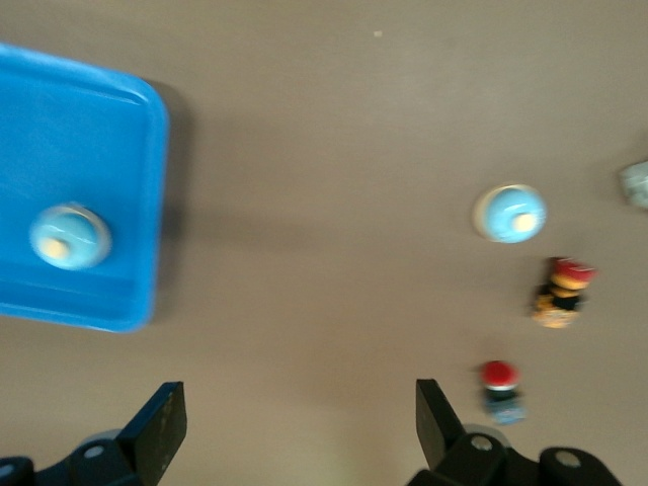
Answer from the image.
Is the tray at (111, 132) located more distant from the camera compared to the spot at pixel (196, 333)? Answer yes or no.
No
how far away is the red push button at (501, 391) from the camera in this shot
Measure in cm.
48.3 cm
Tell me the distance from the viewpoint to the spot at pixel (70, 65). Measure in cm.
33.3 cm
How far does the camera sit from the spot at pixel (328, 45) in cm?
36.8 cm
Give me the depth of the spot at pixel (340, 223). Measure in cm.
42.6 cm
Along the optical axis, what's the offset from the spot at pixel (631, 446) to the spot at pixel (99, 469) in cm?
-46.1 cm
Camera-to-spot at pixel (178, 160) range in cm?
39.6 cm
